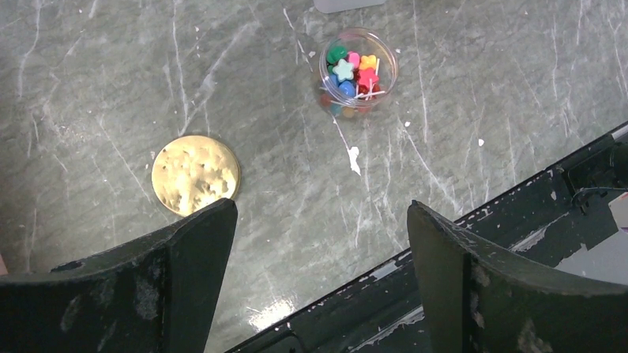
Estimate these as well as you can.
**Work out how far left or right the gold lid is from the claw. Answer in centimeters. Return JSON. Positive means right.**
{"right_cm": -13.2}

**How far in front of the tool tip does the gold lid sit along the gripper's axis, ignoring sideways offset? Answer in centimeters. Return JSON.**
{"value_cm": 12.6}

